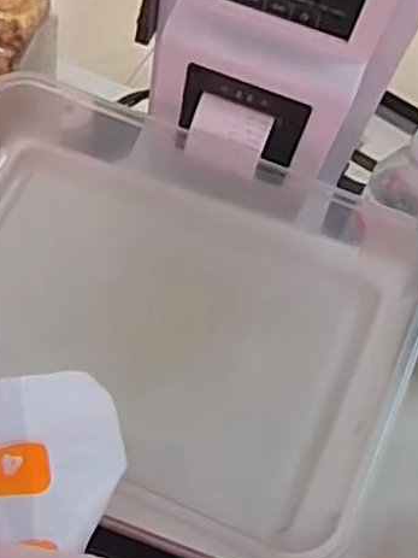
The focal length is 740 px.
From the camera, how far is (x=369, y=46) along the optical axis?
0.52 meters

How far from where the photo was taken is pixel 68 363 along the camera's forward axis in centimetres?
50.7

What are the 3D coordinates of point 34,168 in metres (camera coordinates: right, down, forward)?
(-0.133, -0.083, 0.576)

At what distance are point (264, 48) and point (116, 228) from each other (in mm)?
156

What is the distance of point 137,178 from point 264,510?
25.9 centimetres

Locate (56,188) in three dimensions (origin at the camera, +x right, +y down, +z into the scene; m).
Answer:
(-0.115, -0.066, 0.563)

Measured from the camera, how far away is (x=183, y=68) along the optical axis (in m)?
0.55

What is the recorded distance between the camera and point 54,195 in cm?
56.1

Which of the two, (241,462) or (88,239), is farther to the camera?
(88,239)

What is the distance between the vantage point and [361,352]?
0.53 m

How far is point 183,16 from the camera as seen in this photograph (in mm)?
532

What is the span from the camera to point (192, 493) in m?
0.47

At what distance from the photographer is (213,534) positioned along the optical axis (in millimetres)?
464

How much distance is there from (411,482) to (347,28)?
417 millimetres

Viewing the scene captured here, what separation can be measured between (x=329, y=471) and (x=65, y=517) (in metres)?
0.18

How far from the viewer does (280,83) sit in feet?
1.77

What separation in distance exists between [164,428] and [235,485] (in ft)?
0.20

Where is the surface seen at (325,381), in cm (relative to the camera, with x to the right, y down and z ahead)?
(8.1, 7.2, 52.2)

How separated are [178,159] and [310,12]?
0.14 metres

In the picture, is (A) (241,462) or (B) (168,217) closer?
(A) (241,462)
